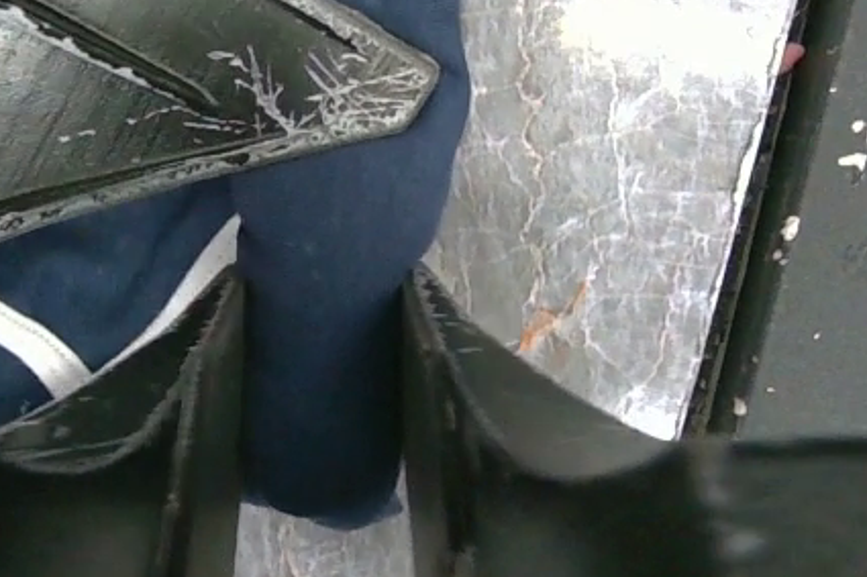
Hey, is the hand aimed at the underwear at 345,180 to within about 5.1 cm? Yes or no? yes
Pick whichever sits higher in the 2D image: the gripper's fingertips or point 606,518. the gripper's fingertips
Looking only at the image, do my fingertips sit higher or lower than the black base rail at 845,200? lower
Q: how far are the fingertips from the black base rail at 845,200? 9.0 cm
